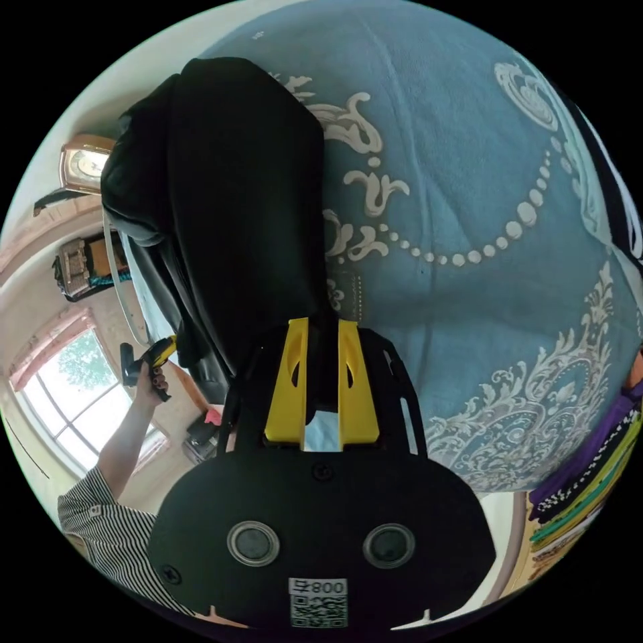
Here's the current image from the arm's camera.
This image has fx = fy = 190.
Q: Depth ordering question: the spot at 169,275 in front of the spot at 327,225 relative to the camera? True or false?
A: false
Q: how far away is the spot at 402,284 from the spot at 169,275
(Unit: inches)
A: 16.1 in
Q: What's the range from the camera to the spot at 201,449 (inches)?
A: 101.8 in
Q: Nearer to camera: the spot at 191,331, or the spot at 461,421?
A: the spot at 461,421
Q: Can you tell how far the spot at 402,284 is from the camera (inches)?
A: 5.6 in
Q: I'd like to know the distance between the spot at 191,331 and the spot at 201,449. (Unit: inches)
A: 147.1 in
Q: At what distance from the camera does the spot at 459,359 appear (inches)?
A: 5.6 in
